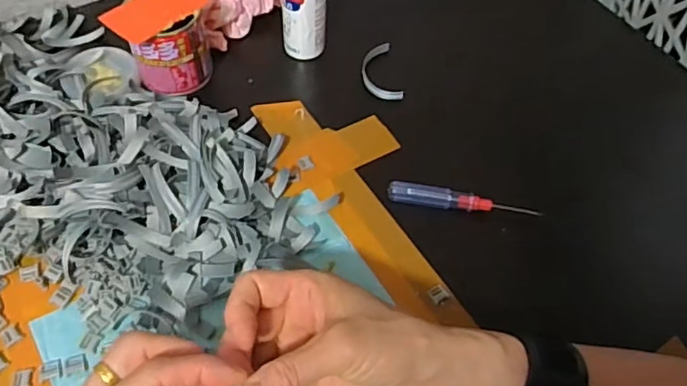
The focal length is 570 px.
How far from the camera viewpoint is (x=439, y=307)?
40.8 centimetres

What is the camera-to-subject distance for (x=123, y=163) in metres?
0.433

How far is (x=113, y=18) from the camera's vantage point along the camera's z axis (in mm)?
458

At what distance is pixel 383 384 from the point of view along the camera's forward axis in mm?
299

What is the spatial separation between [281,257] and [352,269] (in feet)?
0.175

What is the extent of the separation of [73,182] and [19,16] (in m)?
0.227

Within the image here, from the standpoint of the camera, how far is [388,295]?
1.342 feet

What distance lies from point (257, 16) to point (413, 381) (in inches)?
15.53

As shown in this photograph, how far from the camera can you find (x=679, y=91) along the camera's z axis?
0.564m

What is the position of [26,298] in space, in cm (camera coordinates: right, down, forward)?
(-22.1, 7.4, 39.5)

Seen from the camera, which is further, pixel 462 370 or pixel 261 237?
pixel 261 237

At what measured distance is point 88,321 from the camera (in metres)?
0.388

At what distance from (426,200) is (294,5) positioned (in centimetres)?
20.4

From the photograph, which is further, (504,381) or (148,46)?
(148,46)

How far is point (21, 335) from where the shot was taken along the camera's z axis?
382 millimetres

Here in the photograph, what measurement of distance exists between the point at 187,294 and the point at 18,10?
35.2cm

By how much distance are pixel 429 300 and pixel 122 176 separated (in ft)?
0.814

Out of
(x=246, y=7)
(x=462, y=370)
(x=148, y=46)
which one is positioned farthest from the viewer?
(x=246, y=7)

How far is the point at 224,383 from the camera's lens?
275 millimetres

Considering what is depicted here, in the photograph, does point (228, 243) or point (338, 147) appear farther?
point (338, 147)

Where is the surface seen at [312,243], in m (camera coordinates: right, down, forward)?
(-0.023, 0.038, 0.425)

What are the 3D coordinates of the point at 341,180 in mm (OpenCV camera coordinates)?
(-2, -11, 467)

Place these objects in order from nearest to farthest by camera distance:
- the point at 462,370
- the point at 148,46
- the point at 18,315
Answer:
1. the point at 462,370
2. the point at 18,315
3. the point at 148,46
